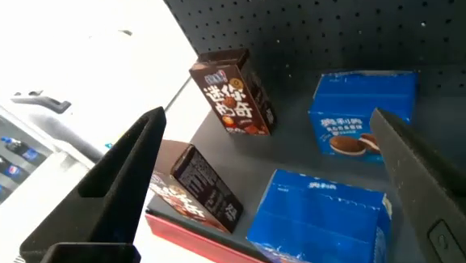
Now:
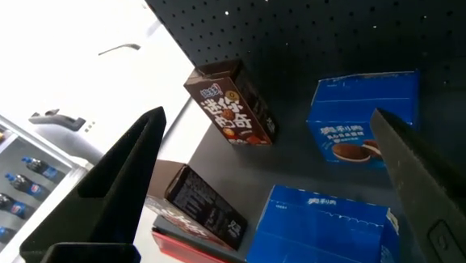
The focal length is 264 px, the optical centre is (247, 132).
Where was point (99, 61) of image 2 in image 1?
[89, 44]
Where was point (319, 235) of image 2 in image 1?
[319, 216]
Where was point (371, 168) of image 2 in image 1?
[366, 161]
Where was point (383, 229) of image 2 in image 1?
[379, 212]
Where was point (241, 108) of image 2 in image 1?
[243, 96]
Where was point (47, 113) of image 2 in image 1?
[30, 93]
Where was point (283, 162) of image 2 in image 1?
[280, 152]
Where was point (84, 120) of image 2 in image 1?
[70, 104]
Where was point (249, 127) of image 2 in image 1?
[250, 116]
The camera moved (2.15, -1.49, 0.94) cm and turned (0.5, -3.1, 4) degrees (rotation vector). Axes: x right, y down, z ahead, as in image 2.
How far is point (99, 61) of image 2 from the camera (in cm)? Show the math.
In image 1: (89, 44)
Lens distortion: small
With the camera's turn undone = (89, 44) rotated by (-0.5, 3.1, -4) degrees = (103, 60)
Disparity in x = 103 - 99 = 4 px, too small to triangulate
Depth by eye ≈ 210.4 cm
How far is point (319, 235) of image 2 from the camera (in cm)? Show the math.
In image 1: (319, 216)
Lens distortion: small
With the camera's turn undone = (319, 216) rotated by (-0.5, 3.1, -4) degrees = (341, 214)
Disparity in x = 341 - 319 = 22 px
Pixels from centre = 341 - 247 = 94 px
Depth = (focal length · move right - pixels from centre · move ahead) / disparity = (264 · 2.15 - 94 · 0.94) / 22 = (567.6 - 88.36) / 22 = 479.24 / 22 = 21.8 cm
